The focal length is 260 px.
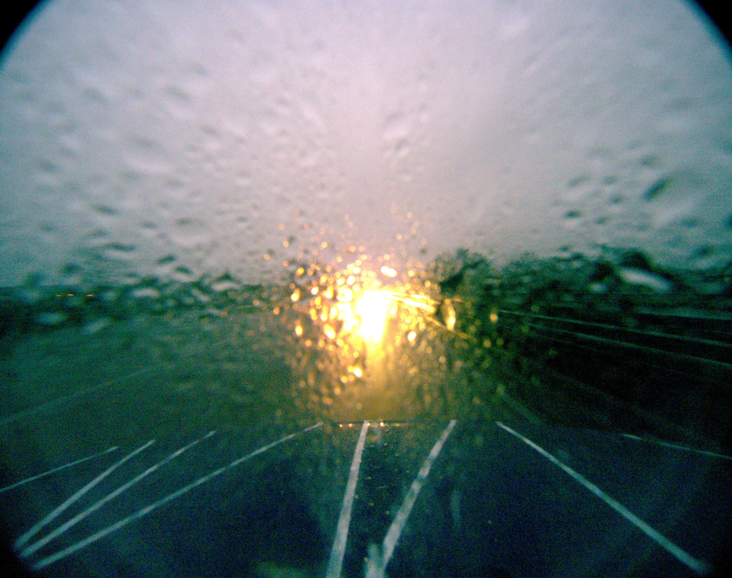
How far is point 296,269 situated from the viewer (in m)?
40.2

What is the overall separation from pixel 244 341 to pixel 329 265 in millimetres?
65526

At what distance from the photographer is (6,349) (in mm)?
9221

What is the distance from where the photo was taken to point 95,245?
21491 millimetres

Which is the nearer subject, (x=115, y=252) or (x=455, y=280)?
(x=115, y=252)

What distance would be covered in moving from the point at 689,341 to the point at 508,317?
4.98 m

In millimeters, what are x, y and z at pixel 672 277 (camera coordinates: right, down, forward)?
(40079, -1881, 33780)

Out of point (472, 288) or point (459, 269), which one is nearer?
point (472, 288)

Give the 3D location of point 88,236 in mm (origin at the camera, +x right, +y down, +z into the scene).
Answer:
(-23298, -4671, 21494)

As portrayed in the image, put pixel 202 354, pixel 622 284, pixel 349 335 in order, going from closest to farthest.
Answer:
pixel 202 354, pixel 349 335, pixel 622 284

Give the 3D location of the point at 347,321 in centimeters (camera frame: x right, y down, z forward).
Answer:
(-104, 158, 1372)

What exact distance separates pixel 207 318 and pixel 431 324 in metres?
15.2

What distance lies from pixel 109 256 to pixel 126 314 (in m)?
5.33

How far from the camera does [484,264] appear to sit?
4958 cm

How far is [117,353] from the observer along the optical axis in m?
7.96

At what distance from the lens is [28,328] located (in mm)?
15972

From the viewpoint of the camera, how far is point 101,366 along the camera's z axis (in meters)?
6.43

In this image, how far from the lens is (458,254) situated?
5936 centimetres

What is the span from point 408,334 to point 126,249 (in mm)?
27610

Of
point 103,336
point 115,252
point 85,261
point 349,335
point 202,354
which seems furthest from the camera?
point 115,252

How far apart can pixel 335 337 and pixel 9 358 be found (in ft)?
31.8

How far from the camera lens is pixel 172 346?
872 centimetres

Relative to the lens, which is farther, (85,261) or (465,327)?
(85,261)
